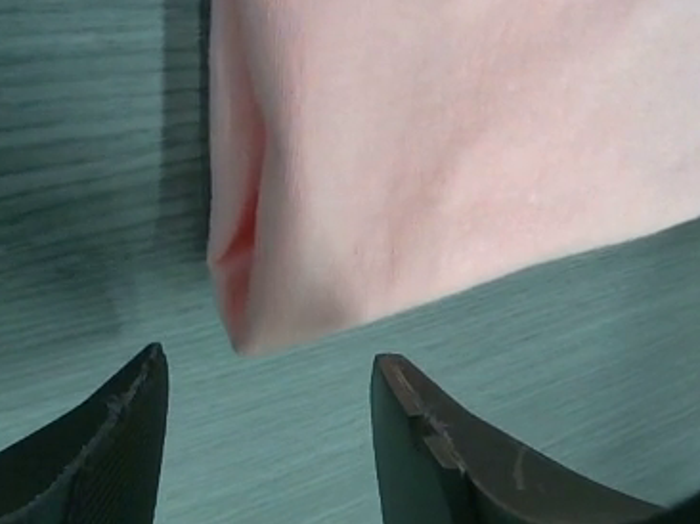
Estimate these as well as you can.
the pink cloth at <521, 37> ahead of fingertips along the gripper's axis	0.06m
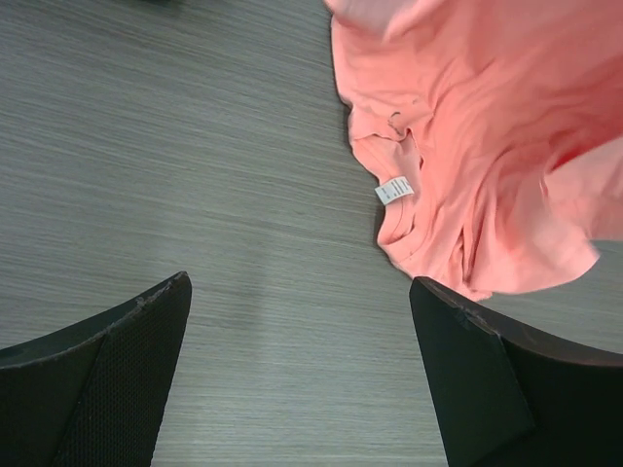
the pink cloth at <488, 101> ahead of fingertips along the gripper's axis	0.35m
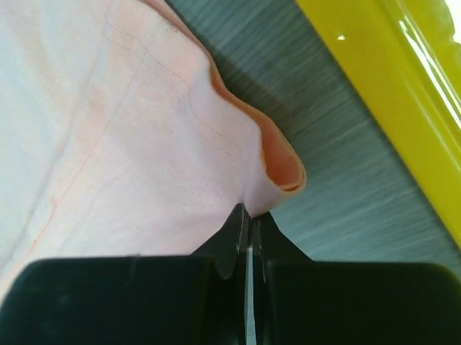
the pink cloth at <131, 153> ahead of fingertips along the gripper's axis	0.04m
